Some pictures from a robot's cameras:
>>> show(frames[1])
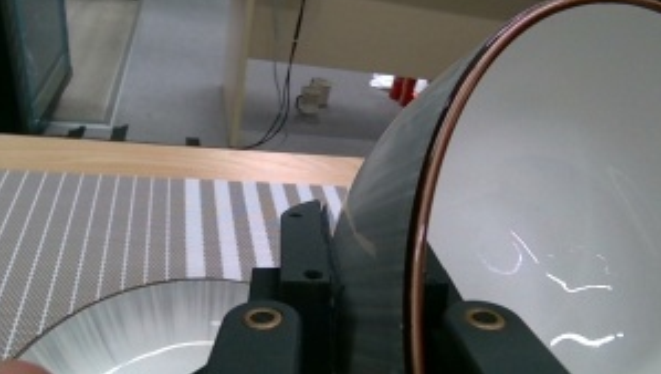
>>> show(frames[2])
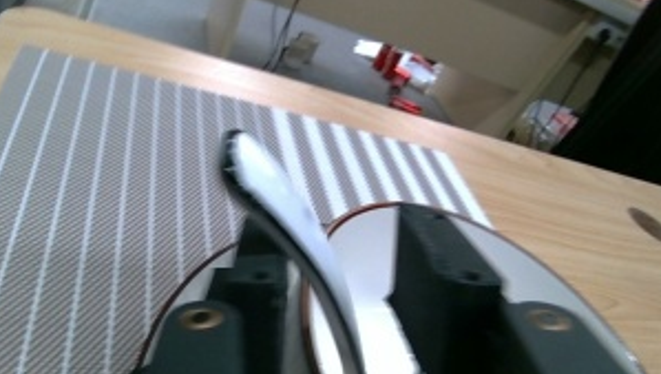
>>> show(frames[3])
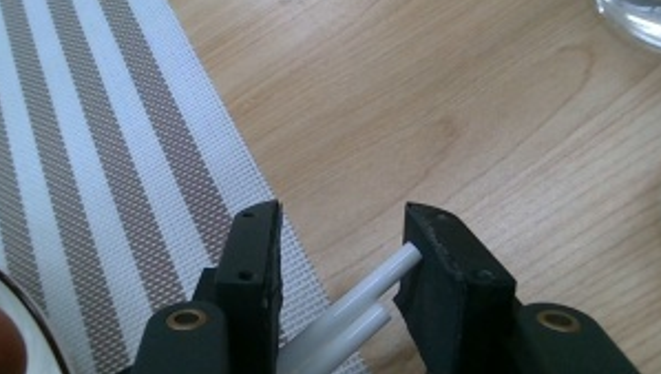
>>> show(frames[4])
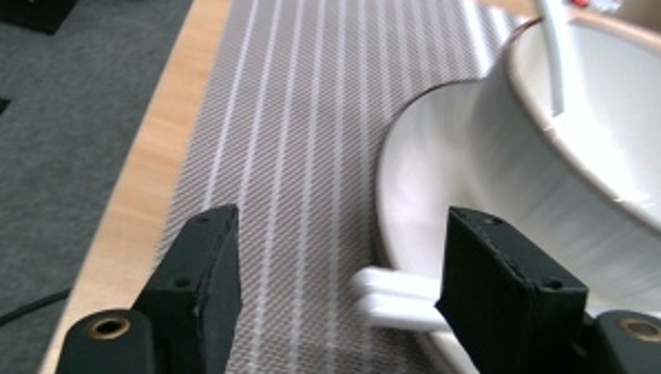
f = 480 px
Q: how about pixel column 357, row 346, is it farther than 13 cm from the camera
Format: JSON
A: {"estimate": true}
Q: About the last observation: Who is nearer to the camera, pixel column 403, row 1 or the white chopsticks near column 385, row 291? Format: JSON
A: {"estimate": "white chopsticks near column 385, row 291"}
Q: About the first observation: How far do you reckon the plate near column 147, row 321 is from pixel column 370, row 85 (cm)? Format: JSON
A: {"estimate_cm": 244.0}
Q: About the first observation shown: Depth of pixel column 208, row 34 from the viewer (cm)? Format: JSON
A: {"estimate_cm": 265.4}
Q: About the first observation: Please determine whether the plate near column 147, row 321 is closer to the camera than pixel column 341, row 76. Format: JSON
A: {"estimate": true}
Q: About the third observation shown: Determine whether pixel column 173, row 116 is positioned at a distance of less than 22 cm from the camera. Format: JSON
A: {"estimate": true}
